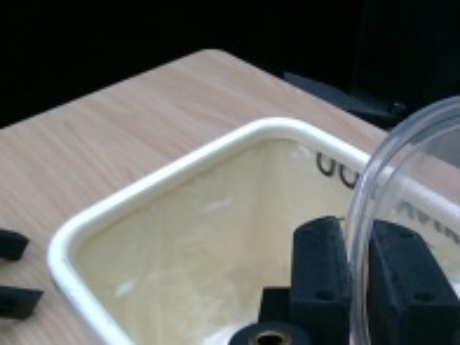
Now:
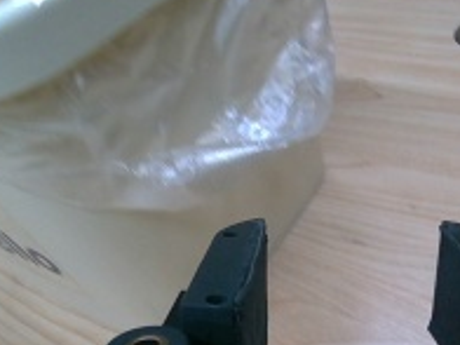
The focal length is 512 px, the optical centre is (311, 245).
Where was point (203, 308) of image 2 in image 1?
on the gripper
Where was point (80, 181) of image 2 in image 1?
out of view
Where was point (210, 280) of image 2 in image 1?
on the gripper
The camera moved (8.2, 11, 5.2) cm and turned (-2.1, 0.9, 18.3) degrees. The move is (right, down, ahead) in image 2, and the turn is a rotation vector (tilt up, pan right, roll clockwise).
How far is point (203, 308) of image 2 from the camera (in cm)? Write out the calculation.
In image 1: it moves with the camera, so can't triangulate
Depth ≈ 7.4 cm
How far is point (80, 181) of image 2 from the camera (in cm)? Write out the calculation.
In image 1: out of view, so can't triangulate
Depth ≈ 14.7 cm
